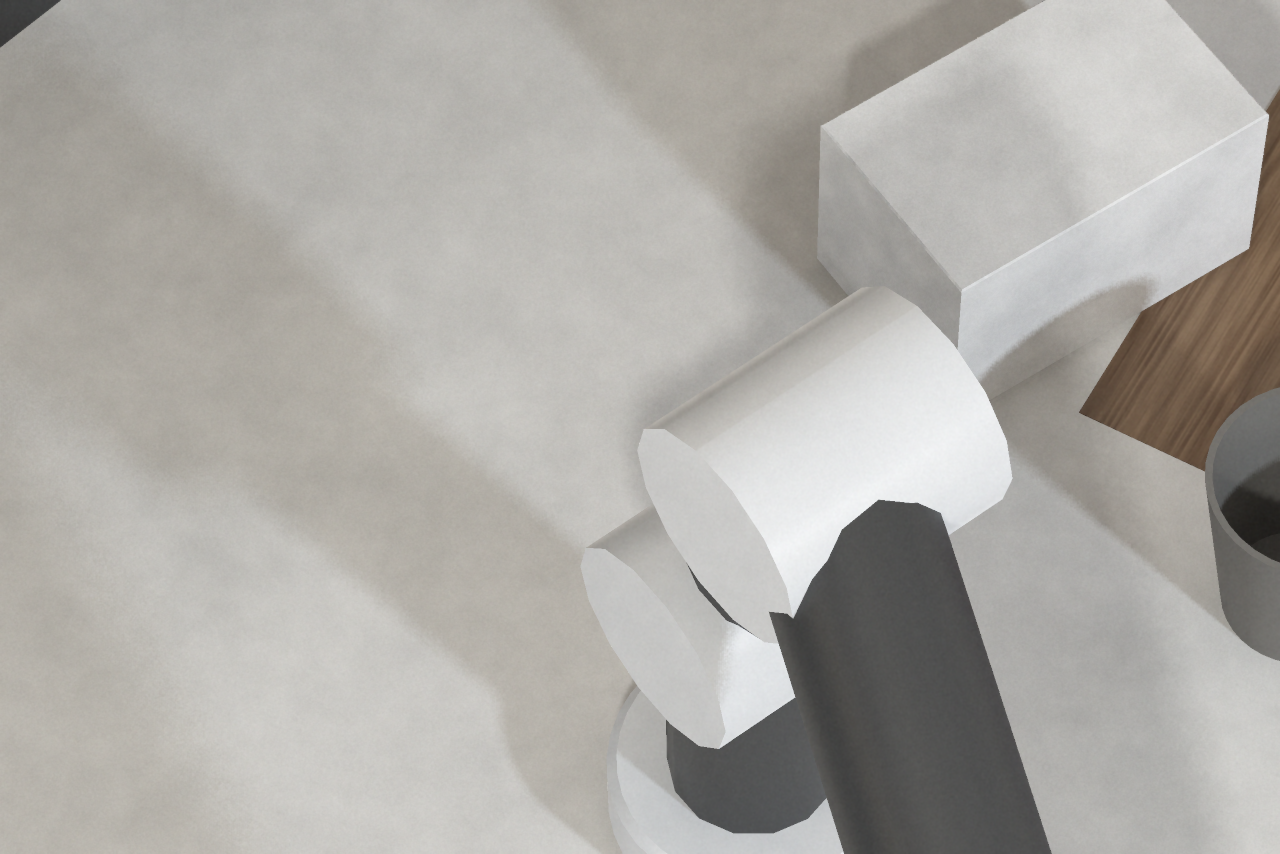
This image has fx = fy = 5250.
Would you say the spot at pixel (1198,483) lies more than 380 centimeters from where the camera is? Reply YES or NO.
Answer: NO
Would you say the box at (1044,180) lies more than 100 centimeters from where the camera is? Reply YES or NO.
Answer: YES
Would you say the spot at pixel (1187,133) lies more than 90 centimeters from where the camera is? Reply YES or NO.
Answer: YES
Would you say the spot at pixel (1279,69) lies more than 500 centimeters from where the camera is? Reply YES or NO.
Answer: NO
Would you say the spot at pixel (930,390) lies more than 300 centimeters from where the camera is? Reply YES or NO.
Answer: NO
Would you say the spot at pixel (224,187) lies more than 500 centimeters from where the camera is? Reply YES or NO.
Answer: NO
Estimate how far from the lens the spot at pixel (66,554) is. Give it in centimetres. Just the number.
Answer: 216
